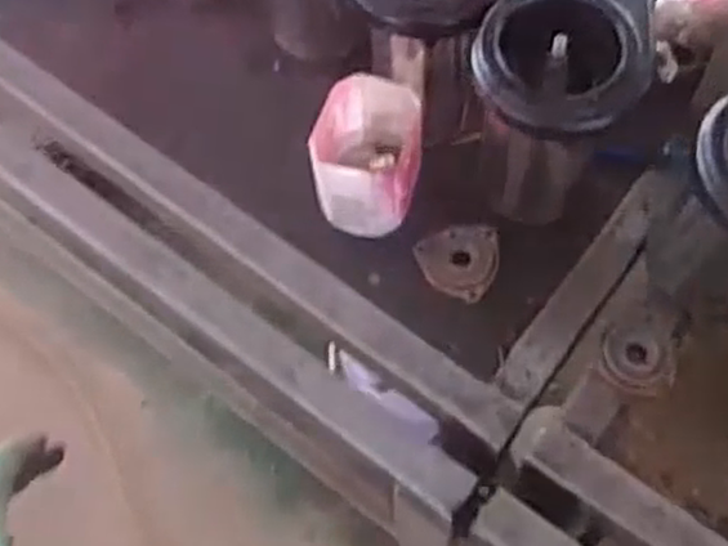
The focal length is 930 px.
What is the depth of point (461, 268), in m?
0.76
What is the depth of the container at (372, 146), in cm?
74.3
